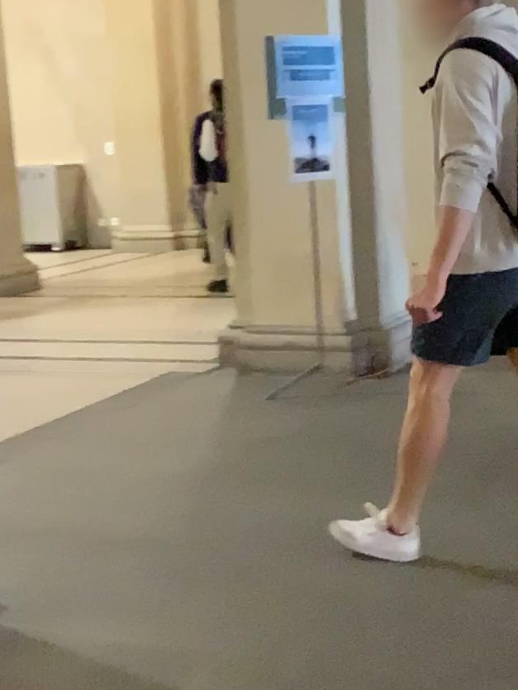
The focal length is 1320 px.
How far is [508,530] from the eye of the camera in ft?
14.4

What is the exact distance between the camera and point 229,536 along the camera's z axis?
4475 millimetres

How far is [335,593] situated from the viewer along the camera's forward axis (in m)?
3.92

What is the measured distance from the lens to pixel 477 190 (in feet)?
12.2

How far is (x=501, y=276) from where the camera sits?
3.73 m

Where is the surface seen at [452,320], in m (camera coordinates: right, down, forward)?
(0.58, -0.07, 3.90)

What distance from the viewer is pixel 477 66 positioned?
3675mm

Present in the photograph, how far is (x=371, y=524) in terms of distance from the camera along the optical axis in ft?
13.9

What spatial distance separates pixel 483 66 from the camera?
3.66m

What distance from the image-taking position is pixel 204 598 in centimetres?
393
